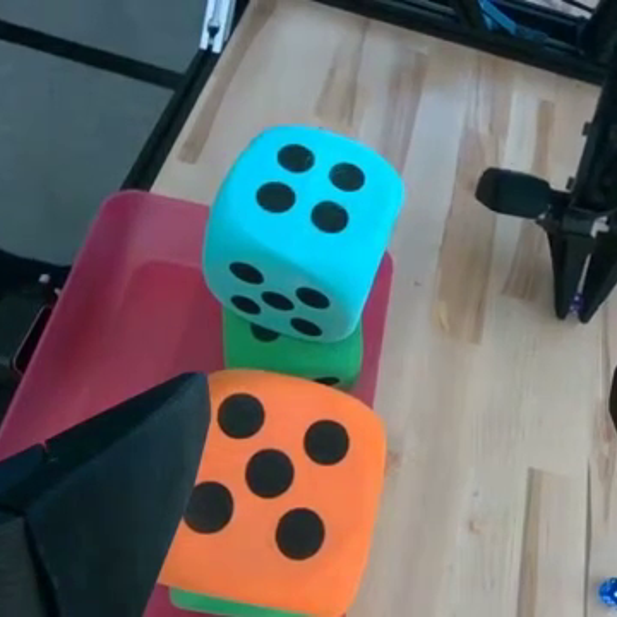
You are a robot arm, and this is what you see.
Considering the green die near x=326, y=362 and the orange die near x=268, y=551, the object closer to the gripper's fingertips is the orange die.
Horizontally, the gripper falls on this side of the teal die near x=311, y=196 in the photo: right
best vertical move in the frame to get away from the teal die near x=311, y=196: down
